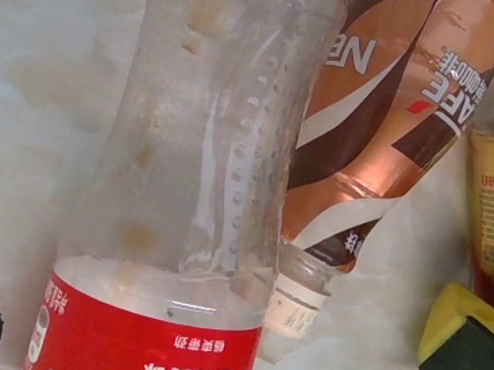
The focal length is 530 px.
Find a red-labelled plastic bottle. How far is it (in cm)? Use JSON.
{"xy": [168, 231], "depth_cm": 13.0}
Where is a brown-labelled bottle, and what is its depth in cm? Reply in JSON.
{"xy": [410, 69], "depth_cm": 17.5}
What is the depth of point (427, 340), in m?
0.23
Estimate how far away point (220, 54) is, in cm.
14.8
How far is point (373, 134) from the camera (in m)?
0.18
